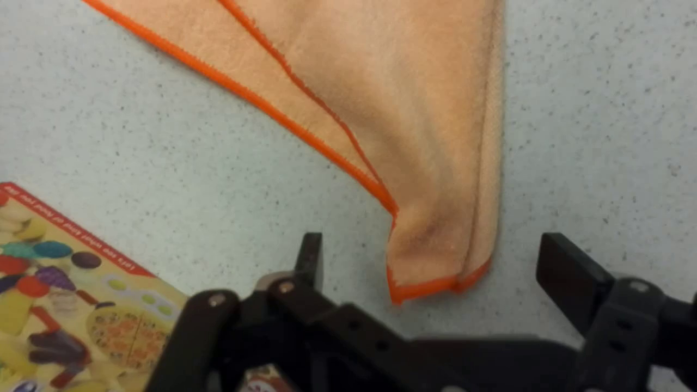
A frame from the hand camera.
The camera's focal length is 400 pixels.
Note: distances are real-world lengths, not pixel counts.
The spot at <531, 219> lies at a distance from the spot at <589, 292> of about 8.3 cm.
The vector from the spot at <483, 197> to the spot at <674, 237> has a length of 9.2 cm.
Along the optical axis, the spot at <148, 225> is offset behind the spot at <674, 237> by 6.6 cm.
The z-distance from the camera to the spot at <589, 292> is 12.6 cm.
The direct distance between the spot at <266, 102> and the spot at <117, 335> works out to 15.0 cm.
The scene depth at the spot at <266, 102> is 21.5 cm.
